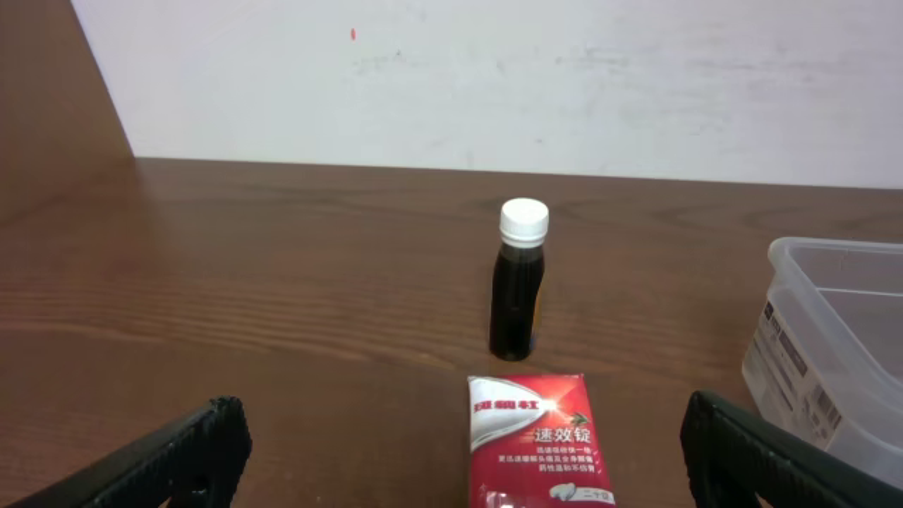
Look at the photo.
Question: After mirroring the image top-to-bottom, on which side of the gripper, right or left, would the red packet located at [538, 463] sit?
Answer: Right

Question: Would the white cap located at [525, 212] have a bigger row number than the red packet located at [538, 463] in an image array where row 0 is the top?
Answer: No

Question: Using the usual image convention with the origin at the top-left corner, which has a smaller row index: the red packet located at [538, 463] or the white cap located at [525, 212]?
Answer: The white cap

